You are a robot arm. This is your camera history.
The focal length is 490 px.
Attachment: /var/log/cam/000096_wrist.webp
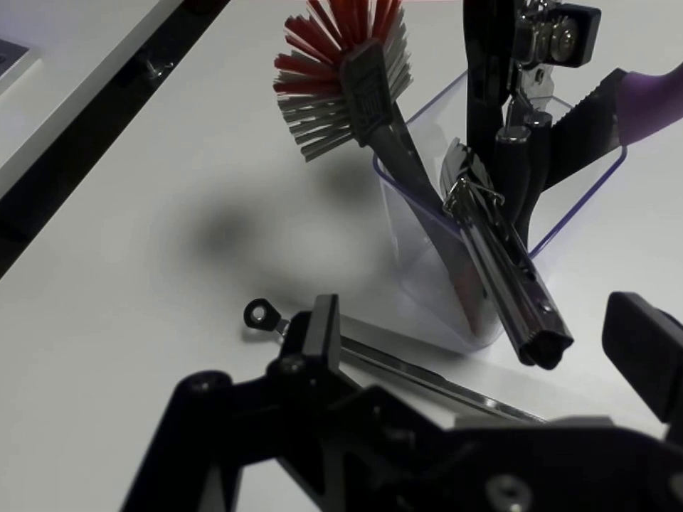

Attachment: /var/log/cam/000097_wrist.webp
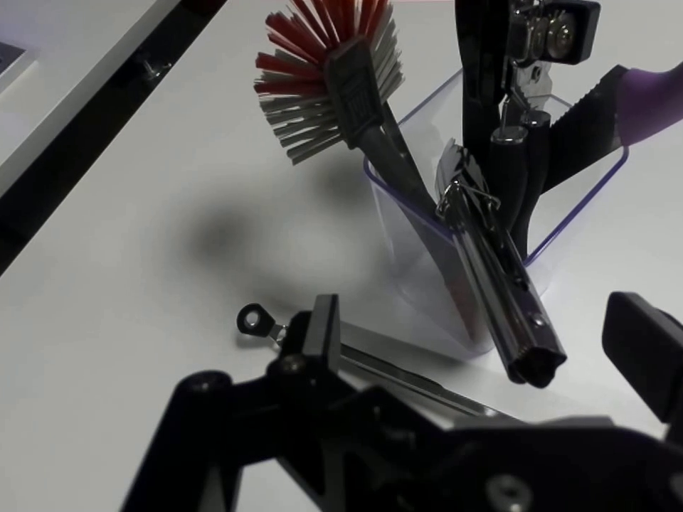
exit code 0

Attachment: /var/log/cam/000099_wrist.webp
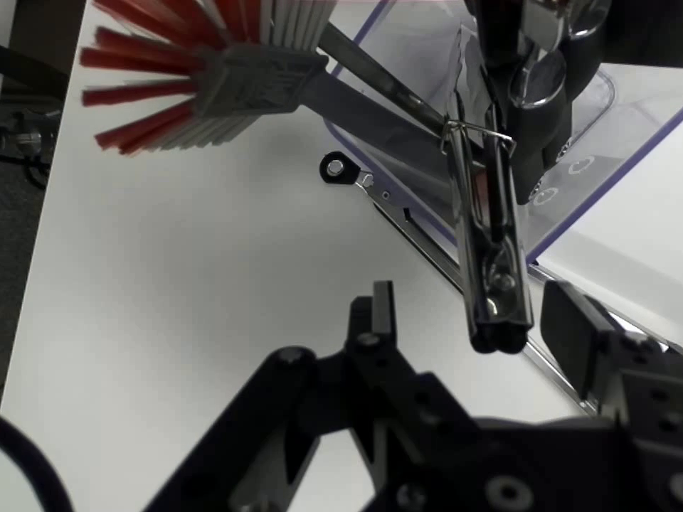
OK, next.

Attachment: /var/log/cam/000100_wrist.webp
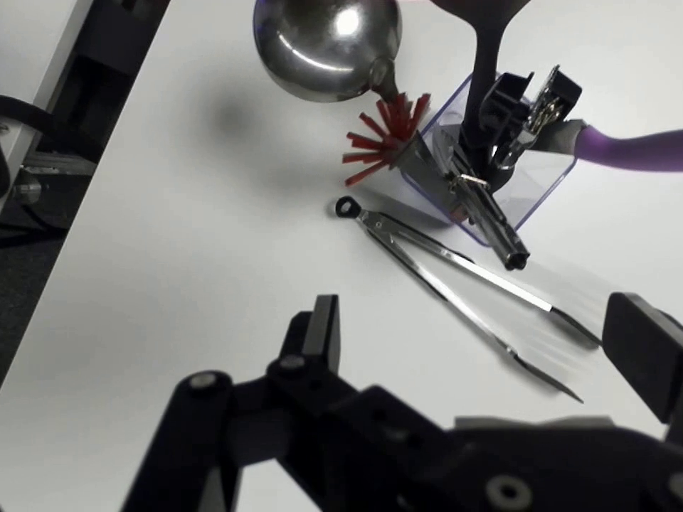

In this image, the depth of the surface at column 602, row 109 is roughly 20 inches.
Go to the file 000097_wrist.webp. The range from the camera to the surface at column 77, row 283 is 18 inches.
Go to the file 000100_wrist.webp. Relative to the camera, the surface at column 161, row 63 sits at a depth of 21 inches.
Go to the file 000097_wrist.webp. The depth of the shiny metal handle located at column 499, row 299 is 7 inches.
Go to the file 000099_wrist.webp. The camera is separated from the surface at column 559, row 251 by 13 inches.
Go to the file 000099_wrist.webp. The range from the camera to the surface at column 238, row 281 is 17 inches.
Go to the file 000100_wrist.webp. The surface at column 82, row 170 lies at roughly 37 inches from the camera.
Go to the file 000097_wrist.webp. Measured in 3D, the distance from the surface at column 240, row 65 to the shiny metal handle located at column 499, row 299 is 19 inches.
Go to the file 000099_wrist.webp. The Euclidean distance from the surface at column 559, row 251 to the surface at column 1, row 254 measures 69 inches.
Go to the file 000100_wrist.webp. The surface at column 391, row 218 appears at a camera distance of 21 inches.
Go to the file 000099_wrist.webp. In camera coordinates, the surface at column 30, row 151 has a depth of 22 inches.
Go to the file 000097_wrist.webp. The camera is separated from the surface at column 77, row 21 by 25 inches.
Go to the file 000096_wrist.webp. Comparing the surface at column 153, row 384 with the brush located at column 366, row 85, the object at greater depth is the surface at column 153, row 384.
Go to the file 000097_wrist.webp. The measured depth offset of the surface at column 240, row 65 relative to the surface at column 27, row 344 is 5 inches.
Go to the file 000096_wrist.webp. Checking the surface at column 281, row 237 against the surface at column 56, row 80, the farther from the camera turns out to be the surface at column 56, row 80.
